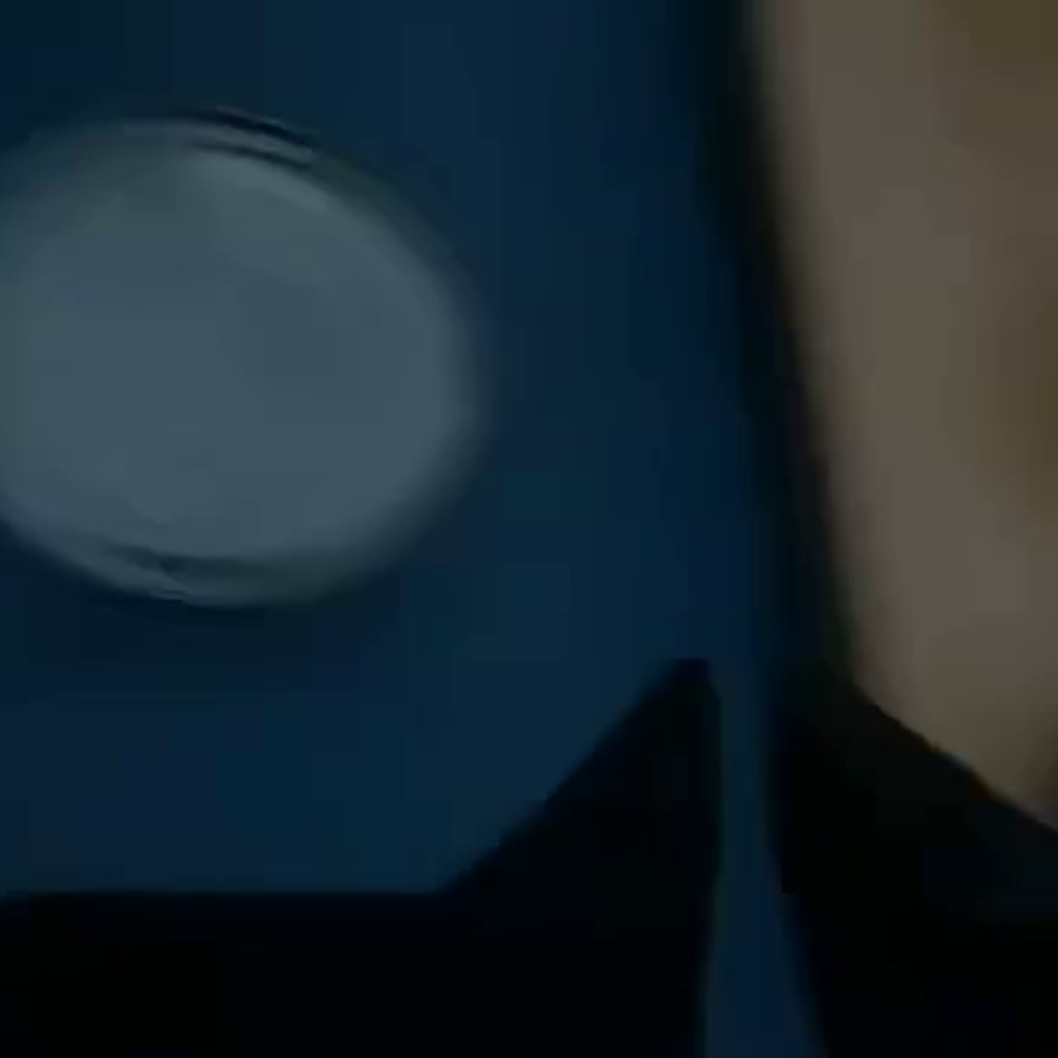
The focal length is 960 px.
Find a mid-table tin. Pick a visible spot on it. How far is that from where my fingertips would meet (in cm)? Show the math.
Where the fingertips would meet: at (737, 697), depth ≈ 10.9 cm
Mid-table tin: at (183, 351), depth ≈ 16.3 cm
Ahead = object depth - fingertip depth = 16.3 - 10.9 = 5.4 cm
Right of the fingertips ≈ -9.0 cm
Down from the fingertips ≈ -5.0 cm
Straight-line distance = sqrt(ahead^2 + right^2 + down^2) = sqrt(5.4^2 + (-9.0)^2 + (-5.0)^2) = 11.6 cm
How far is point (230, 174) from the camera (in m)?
0.170
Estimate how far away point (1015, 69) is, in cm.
23.7
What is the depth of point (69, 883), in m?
0.171
